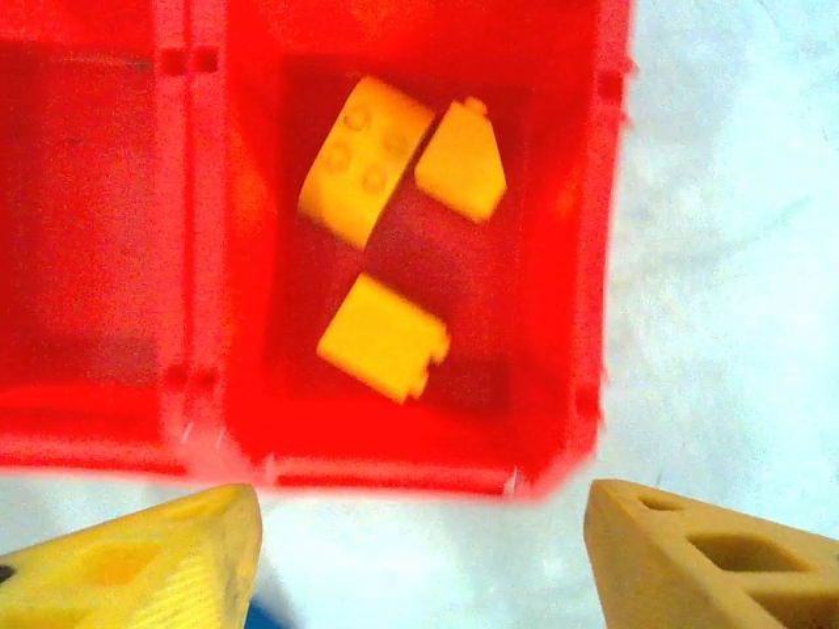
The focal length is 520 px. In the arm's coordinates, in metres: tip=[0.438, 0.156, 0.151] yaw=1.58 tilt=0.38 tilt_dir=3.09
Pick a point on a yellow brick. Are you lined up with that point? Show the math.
Yellow brick: at (459, 171)
Where the gripper would land: (413, 387)
Gap right in the picture ~ 0.018 m
Gap up in the picture ~ 0.080 m
Picture right, in the arm's axes = (cos(yaw), sin(yaw)) = (cos(1.58), sin(1.58)) = (-0.009, 1.000)
Picture up, in the arm's axes = (-sin(yaw), cos(yaw)) = (-1.000, -0.009)
Move = gap right * picture right + gap up * picture up = 0.018 * (-0.009, 1.000) + 0.080 * (-1.000, -0.009) = (-0.080, 0.017) m
New position = tip + move = (0.438, 0.156) + (-0.080, 0.017) = (0.358, 0.173) m
Length of the move = sqrt((-0.080)**2 + 0.017**2) = 0.082 m
Lined up (within 0.02 m)? 0.082 >= 0.02, so no
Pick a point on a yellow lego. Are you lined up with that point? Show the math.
Yellow lego: at (380, 337)
Where the gripper would land: (413, 387)
Gap right in the picture ~ -0.012 m
Gap up in the picture ~ 0.020 m
Picture right, in the arm's axes = (cos(yaw), sin(yaw)) = (cos(1.58), sin(1.58)) = (-0.009, 1.000)
Picture up, in the arm's axes = (-sin(yaw), cos(yaw)) = (-1.000, -0.009)
Move = gap right * picture right + gap up * picture up = -0.012 * (-0.009, 1.000) + 0.020 * (-1.000, -0.009) = (-0.020, -0.012) m
New position = tip + move = (0.438, 0.156) + (-0.020, -0.012) = (0.418, 0.144) m
Length of the move = sqrt((-0.020)**2 + (-0.012)**2) = 0.023 m
Lined up (within 0.02 m)? 0.023 >= 0.02, so no
